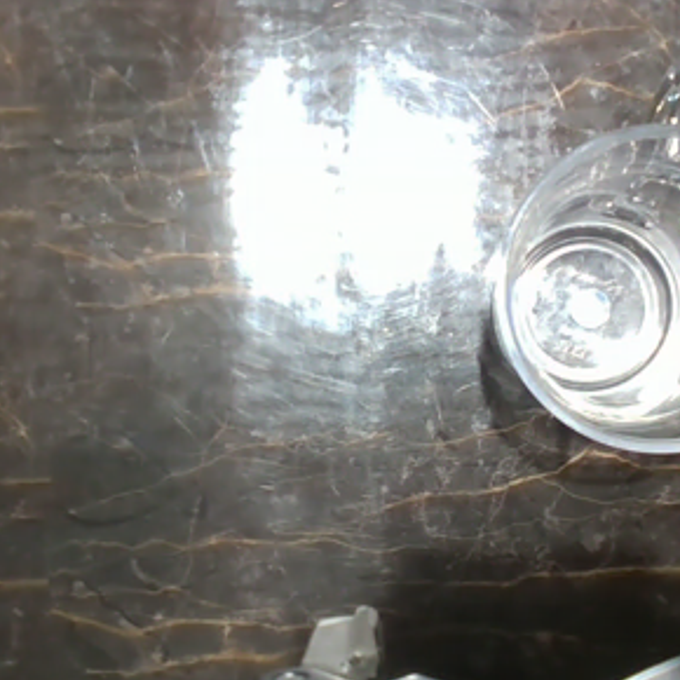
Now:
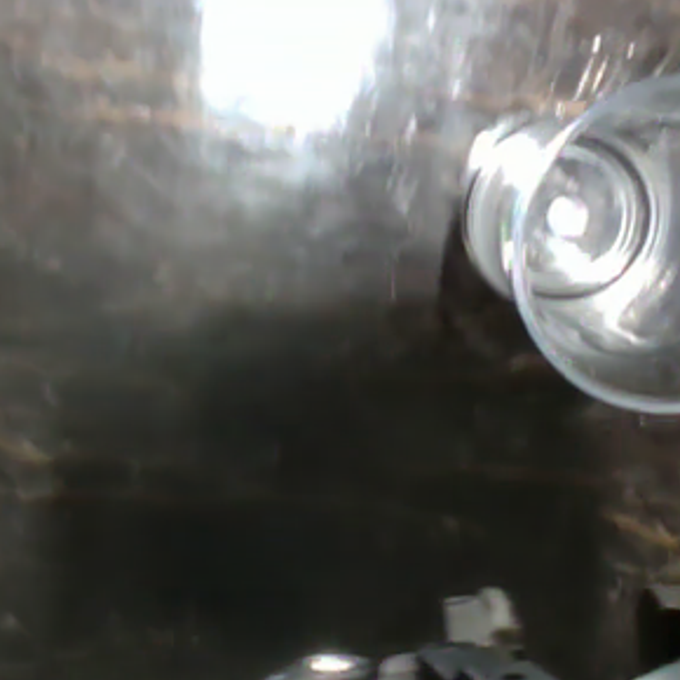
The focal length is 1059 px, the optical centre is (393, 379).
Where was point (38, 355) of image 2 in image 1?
[121, 531]
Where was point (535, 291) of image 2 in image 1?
[567, 382]
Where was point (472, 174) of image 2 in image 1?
[491, 286]
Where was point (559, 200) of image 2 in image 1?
[576, 294]
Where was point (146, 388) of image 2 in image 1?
[223, 545]
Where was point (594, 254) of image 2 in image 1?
[626, 337]
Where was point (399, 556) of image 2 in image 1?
[499, 677]
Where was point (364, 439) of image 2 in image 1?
[440, 561]
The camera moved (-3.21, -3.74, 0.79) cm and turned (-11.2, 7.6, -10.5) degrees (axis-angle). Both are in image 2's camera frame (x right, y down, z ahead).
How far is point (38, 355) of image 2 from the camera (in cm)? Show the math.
Match in image 1: (121, 531)
Lens distortion: small
With the camera's turn undone = (121, 531) rotated by (11.2, -7.6, 10.5) degrees = (-38, 258)
Shift in y = 258 - 355 = -97 px
Pixels from centre = 258 - 379 = -121 px
Depth = (focal length * move down - pixels from centre * move ahead) / shift = (1059 * (-3.74) - (-121) * 0.79) / (-97) = (-3960.66 - (-95.59)) / (-97) = -3865.07 / (-97) = 39.8 cm
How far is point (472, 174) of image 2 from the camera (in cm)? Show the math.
Match in image 1: (491, 286)
Lens distortion: small
With the camera's turn undone = (491, 286) rotated by (11.2, -7.6, 10.5) degrees = (387, 80)
Shift in y = 80 - 174 = -94 px
Pixels from centre = 80 - 379 = -299 px
Depth = (focal length * move down - pixels from centre * move ahead) / shift = (1059 * (-3.74) - (-299) * 0.79) / (-94) = (-3960.66 - (-236.21)) / (-94) = -3724.45 / (-94) = 39.6 cm
